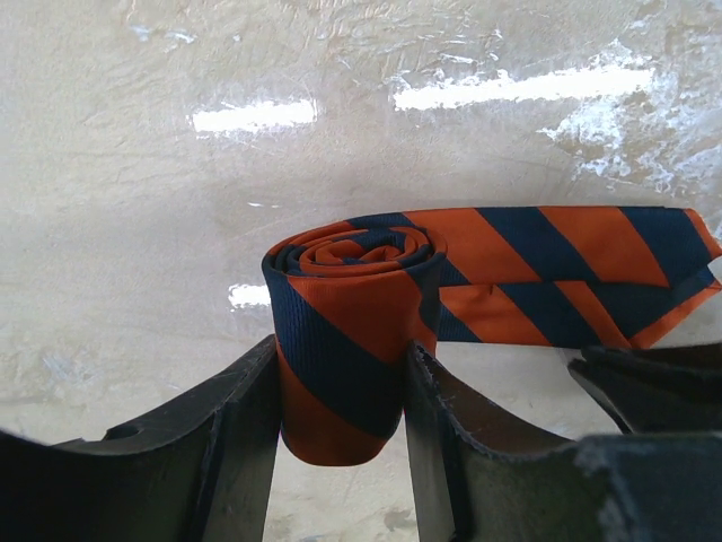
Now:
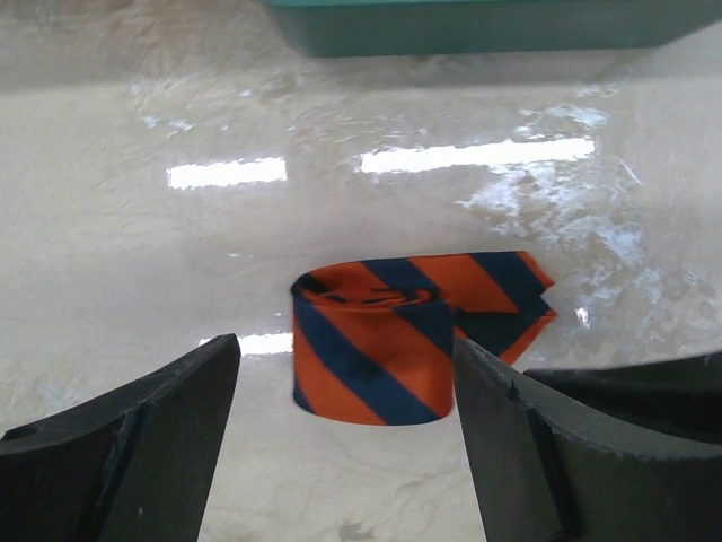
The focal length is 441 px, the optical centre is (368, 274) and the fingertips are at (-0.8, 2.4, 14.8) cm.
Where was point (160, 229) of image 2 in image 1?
[165, 174]
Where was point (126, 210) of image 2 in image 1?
[123, 151]
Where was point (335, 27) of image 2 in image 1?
out of view
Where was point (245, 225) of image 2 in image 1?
[267, 166]
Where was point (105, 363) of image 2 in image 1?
[114, 332]
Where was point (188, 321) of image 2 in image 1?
[205, 284]
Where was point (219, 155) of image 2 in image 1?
[231, 75]
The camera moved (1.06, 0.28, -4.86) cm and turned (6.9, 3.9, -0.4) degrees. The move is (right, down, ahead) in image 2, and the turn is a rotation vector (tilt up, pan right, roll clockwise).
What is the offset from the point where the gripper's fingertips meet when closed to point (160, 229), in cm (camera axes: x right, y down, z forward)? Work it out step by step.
Same point in image 1: (165, 174)
Lens distortion: small
With the camera's turn undone = (165, 174) rotated by (-6.9, -3.9, 0.4) degrees = (133, 225)
Parallax in x = 133 - 160 = -27 px
Pixels from centre = 133 - 368 = -235 px
Depth = (focal length · move right - pixels from centre · move ahead) / parallax = (441 · 1.06 - (-235) · (-4.86)) / (-27) = (467.46 - 1142.1) / (-27) = -674.64 / (-27) = 25.0 cm
Right of the camera = (x - centre x) · depth / focal length = (160 - 368) · 25.0 / 441 = -11.8 cm
Down from the camera = (y - centre y) · depth / focal length = (229 - 274) · 25.0 / 441 = -2.6 cm
Offset = (right, down, depth) - fingertips = (-11.8, -2.6, 25.0) - (-0.8, 2.4, 14.8) = (-11.0, -5.0, 10.2) cm
Is that point where the fingertips would close? no
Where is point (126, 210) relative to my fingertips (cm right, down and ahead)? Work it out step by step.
Same point in image 1: (123, 151)
Lens distortion: small
With the camera's turn undone = (123, 151) rotated by (-6.9, -3.9, 0.4) degrees = (90, 201)
Parallax in x = 90 - 126 = -36 px
Pixels from centre = 90 - 368 = -278 px
Depth = (focal length · move right - pixels from centre · move ahead) / parallax = (441 · 1.06 - (-278) · (-4.86)) / (-36) = (467.46 - 1351.08) / (-36) = -883.62 / (-36) = 24.5 cm
Right of the camera ≈ -13.6 cm
Down from the camera ≈ -3.6 cm
Offset = (right, down, depth) - fingertips = (-13.6, -3.6, 24.5) - (-0.8, 2.4, 14.8) = (-12.8, -6.0, 9.7) cm
Is that point where the fingertips would close? no
